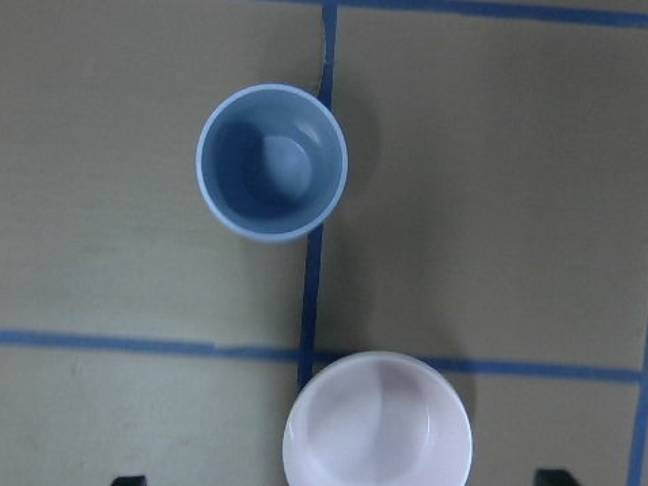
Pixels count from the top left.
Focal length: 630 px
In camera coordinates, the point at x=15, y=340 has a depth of 42.4 cm.
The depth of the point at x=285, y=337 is 43.6 cm.
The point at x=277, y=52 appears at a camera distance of 42.2 cm.
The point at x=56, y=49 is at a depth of 41.3 cm.
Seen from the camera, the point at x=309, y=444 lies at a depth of 43.8 cm.
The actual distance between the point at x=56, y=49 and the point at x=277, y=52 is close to 14.8 cm.
